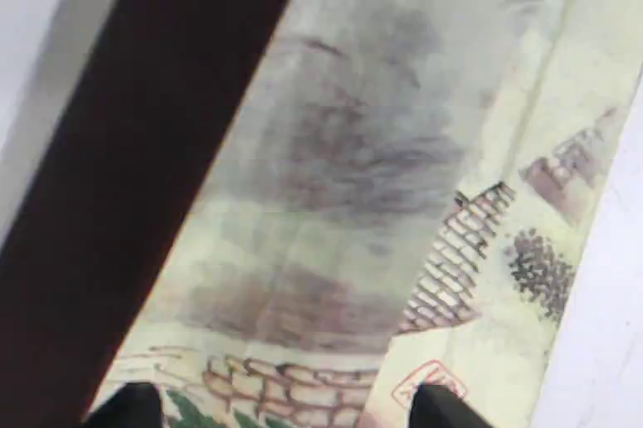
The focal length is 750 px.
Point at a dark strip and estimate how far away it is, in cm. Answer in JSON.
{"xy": [177, 52], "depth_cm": 10.8}
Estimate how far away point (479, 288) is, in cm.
15.5
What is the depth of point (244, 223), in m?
0.123
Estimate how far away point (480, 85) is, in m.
0.104
